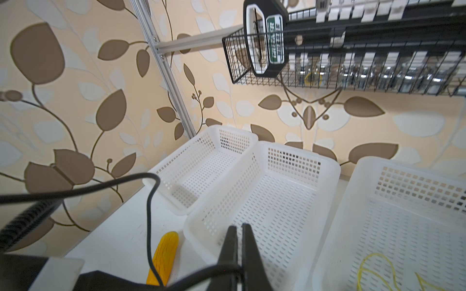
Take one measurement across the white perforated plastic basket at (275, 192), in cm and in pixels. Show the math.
Real size ≈ 26.0 cm
Opposite edges: (211, 194), (322, 230)
Size in the image = √((322 - 211)² + (230 - 194)²) = 117 px
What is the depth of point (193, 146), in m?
0.659
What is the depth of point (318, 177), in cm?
46.4
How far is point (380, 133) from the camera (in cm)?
41.2
